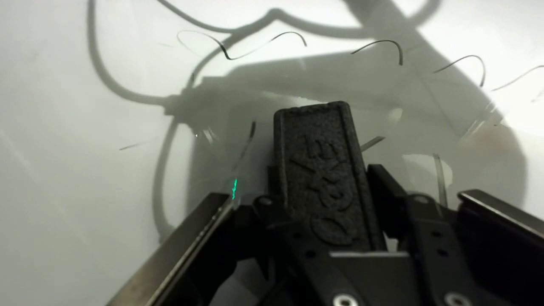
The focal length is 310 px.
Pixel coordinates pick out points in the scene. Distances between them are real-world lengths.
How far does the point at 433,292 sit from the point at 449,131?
236 mm

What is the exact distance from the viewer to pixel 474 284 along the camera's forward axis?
0.075 m

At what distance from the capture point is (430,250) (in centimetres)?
8.9

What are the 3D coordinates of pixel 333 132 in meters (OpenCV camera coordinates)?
(0.033, -0.011, 0.164)

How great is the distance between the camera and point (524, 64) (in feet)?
1.064

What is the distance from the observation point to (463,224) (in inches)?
4.60

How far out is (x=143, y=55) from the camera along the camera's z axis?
0.308 meters

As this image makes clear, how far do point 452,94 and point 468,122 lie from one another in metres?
0.035

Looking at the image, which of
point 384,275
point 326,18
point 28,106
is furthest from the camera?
point 326,18

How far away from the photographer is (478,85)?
0.305 meters

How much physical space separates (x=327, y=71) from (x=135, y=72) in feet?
0.602

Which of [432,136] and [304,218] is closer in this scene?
[304,218]

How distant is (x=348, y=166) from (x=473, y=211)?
54mm

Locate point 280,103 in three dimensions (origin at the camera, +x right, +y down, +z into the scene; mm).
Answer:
(8, -44, 280)

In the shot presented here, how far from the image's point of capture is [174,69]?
0.298 m

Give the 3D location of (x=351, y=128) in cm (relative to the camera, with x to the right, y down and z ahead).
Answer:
(4.2, -1.3, 16.3)

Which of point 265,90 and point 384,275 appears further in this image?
point 265,90

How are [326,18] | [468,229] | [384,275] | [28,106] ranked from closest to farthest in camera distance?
[384,275] → [468,229] → [28,106] → [326,18]

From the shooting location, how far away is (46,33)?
1.056ft

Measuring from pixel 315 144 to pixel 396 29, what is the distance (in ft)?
0.873

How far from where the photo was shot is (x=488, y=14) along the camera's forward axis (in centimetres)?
37.6

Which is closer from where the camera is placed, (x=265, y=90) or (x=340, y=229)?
(x=340, y=229)

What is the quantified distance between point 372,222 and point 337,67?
215 millimetres
